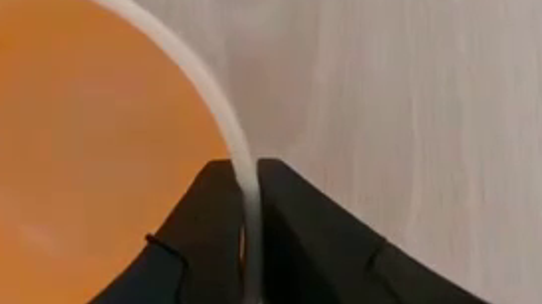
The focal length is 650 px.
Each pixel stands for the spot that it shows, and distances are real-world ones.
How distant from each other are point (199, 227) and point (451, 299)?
0.029 meters

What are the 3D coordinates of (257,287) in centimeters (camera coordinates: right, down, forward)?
(-0.2, 1.9, 9.3)

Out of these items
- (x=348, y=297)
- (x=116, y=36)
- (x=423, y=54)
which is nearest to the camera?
(x=348, y=297)

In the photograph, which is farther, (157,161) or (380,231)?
(380,231)

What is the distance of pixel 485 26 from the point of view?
7.53 inches

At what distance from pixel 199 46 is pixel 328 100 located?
0.040 m

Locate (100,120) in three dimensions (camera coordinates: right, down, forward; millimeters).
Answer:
(-37, -7, 137)

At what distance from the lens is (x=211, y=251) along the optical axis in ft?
0.238

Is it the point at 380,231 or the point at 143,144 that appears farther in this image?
the point at 380,231

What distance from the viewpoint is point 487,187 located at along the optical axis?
19.6 cm

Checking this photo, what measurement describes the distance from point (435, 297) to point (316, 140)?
12.5cm

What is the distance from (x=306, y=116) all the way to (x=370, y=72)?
0.073 ft

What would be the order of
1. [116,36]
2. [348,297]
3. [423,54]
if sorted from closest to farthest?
[348,297] < [116,36] < [423,54]

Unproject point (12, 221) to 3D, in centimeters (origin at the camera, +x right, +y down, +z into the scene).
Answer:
(-5.8, 1.6, 14.1)

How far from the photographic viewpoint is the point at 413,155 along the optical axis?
0.194 metres

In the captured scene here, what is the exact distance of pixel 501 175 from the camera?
0.196m

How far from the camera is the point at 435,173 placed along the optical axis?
0.195 metres

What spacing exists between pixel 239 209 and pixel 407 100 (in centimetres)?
11.6

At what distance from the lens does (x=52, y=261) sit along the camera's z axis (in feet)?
0.469

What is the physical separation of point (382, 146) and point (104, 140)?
0.284 feet

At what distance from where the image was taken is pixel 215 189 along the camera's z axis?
0.301 feet

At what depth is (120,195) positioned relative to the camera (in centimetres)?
14.2

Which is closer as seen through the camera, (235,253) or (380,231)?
(235,253)
